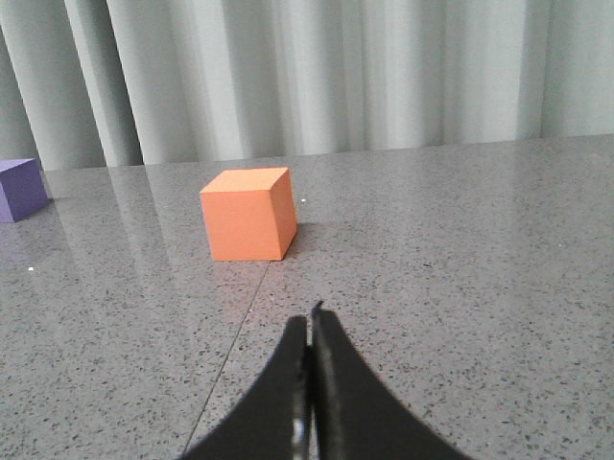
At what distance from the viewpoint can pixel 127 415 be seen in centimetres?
24.3

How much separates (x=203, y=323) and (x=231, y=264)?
0.084 meters

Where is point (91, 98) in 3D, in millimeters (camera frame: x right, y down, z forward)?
(-318, -181, 714)

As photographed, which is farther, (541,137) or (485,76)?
(541,137)

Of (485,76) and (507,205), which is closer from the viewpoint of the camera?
(507,205)

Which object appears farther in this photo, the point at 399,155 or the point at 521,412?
the point at 399,155

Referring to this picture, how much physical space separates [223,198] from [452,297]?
0.188 metres

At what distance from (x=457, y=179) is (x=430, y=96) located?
0.603 ft

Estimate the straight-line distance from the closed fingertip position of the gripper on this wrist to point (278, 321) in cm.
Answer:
19.5

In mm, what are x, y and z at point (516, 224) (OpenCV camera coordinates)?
(183, 5, 408)

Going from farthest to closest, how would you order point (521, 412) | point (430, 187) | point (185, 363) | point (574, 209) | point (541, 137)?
point (541, 137)
point (430, 187)
point (574, 209)
point (185, 363)
point (521, 412)

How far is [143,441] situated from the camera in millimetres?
226

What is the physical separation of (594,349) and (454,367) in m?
0.076

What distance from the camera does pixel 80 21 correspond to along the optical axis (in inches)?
26.32

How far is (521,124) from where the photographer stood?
658mm

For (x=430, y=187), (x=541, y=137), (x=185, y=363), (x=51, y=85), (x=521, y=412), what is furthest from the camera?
(x=51, y=85)

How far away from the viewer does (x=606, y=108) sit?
0.641 meters

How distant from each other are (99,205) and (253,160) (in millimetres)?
230

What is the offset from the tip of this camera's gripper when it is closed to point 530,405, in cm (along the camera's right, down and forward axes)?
(10.3, 5.5, 10.6)

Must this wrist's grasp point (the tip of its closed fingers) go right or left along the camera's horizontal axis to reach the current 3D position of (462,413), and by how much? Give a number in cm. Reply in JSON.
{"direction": "right", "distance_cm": 7.1}

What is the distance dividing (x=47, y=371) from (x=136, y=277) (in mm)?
113

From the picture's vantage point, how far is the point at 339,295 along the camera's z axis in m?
0.329

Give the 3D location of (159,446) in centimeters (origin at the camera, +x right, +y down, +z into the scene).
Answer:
(-6.7, 10.6, 22.3)

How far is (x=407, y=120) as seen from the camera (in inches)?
26.47

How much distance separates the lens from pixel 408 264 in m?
0.360

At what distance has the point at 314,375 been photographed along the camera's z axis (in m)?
0.090

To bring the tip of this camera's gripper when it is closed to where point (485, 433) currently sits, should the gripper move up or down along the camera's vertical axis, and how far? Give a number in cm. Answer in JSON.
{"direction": "down", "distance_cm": 6.3}
